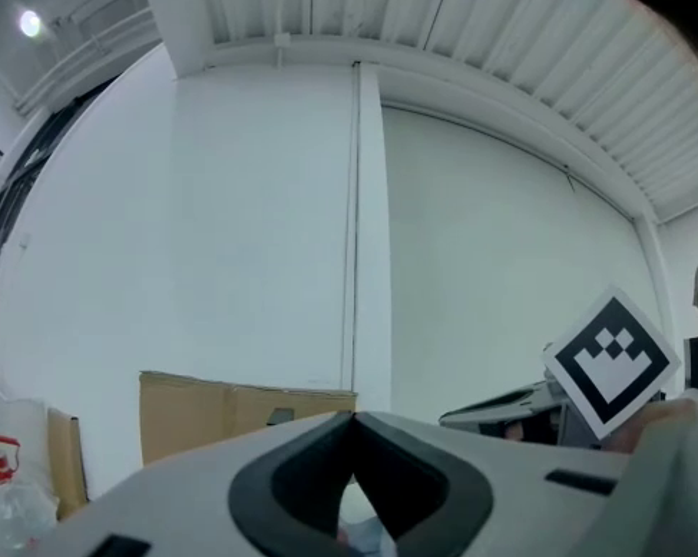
**Depth reading at the point at 237,370?**
The depth of the point at 237,370 is 500 mm.

**Depth reading at the point at 551,251?**
The depth of the point at 551,251 is 1036 mm.

**Depth reading at the point at 455,322?**
The depth of the point at 455,322 is 799 mm.

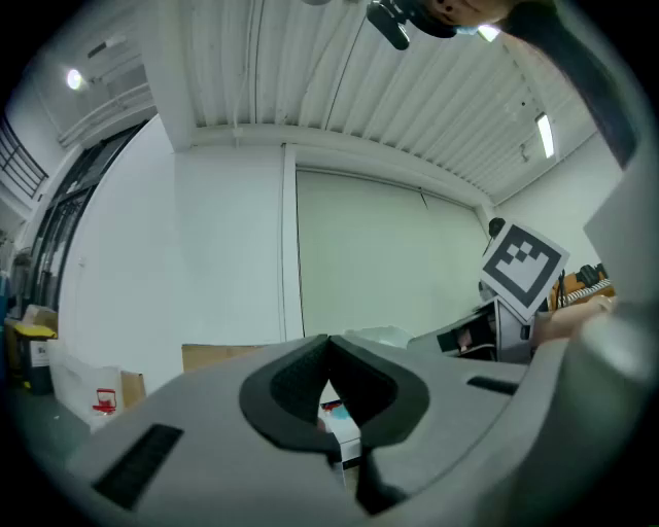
**Depth reading at the point at 385,286?**
The depth of the point at 385,286 is 1323 mm.

**Depth reading at the point at 310,250?**
The depth of the point at 310,250 is 1246 mm.

**Depth reading at the point at 461,205?**
The depth of the point at 461,205 is 2512 mm.

